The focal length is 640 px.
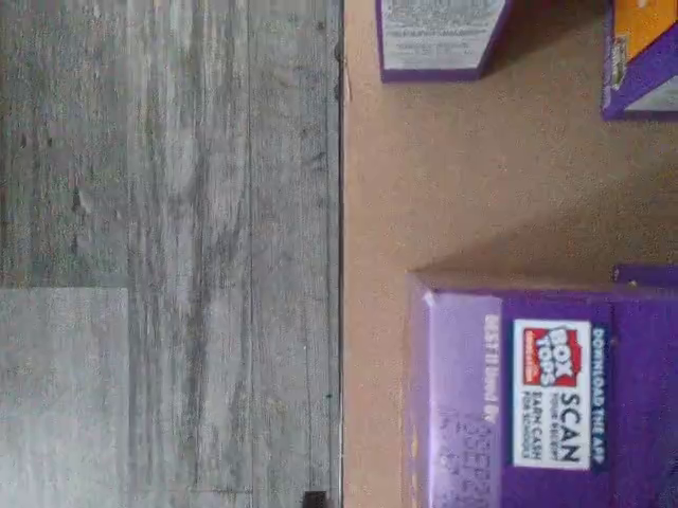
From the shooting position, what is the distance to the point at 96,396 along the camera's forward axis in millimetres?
395

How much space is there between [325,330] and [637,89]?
21.2cm

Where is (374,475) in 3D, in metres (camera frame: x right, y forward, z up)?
(0.013, 0.314, -0.103)

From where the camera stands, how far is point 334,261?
15.17 inches

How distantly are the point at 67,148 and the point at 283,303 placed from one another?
16.3 centimetres

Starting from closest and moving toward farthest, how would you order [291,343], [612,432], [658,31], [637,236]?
[612,432], [658,31], [637,236], [291,343]

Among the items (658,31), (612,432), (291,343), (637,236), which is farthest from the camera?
(291,343)

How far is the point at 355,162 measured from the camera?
1.031 ft

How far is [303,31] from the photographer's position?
1.260ft

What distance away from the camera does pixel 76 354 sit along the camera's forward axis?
0.396 m

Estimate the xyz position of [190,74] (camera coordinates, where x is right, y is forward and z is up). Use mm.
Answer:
(-96, 389, 116)

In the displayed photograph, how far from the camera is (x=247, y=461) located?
0.389 meters

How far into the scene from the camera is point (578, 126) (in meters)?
0.305

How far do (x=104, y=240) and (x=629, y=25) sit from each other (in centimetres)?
30.7

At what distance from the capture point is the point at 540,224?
30.7 cm

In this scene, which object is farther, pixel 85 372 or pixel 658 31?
pixel 85 372

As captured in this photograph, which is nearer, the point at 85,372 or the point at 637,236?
the point at 637,236

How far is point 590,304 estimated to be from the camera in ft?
0.358

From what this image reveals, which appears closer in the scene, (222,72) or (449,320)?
(449,320)

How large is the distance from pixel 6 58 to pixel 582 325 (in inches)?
15.97

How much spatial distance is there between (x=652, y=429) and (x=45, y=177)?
38.2 centimetres

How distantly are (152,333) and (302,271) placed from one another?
100mm

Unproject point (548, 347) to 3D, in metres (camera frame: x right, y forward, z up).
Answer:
(0.034, 0.109, -0.014)
